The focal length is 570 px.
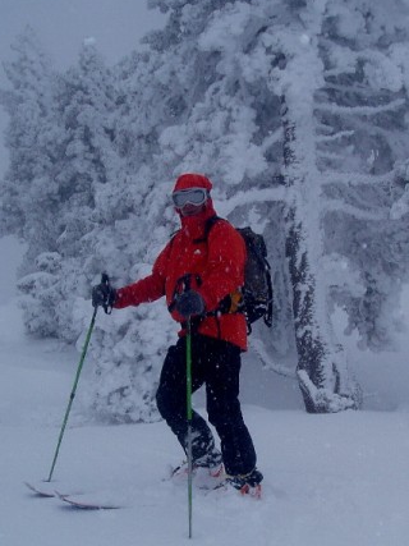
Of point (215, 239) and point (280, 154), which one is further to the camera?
point (280, 154)

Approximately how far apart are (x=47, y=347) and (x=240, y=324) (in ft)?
54.0

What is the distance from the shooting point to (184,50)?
10.9 m

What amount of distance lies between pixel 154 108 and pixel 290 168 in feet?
11.7

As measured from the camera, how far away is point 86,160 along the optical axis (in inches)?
801

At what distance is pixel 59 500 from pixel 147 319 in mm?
6754

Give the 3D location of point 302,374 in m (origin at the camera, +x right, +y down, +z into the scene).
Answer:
(1.69, 1.75, 9.83)

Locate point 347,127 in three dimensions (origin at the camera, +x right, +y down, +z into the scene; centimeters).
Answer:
(283, -290, 1129)

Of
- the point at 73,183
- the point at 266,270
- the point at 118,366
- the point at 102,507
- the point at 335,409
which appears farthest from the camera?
the point at 73,183

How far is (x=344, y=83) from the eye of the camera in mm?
11100

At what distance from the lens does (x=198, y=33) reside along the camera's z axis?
10.6 metres

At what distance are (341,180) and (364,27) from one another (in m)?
2.74

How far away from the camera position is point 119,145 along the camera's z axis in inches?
567

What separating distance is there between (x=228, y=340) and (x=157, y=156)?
25.3 ft

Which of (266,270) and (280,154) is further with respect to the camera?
(280,154)

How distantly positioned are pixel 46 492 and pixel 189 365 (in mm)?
1331

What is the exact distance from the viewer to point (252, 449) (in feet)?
14.2

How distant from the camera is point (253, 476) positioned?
4.22 metres

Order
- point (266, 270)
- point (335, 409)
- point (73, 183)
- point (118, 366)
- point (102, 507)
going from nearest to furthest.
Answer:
1. point (102, 507)
2. point (266, 270)
3. point (335, 409)
4. point (118, 366)
5. point (73, 183)

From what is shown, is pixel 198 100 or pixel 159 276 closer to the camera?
pixel 159 276

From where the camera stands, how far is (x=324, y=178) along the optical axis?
33.6 ft

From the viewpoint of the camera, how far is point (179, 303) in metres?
3.87

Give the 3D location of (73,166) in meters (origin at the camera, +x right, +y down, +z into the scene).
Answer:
(-4.69, -3.80, 20.34)
